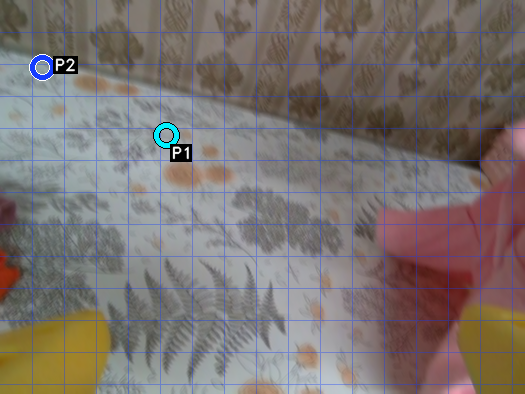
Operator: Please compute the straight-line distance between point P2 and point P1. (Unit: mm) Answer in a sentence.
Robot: That's roughly 178 mm.
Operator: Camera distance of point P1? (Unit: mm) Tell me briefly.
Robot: 420 mm from the camera.
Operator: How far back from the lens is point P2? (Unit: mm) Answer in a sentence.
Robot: I'd estimate 434 mm.
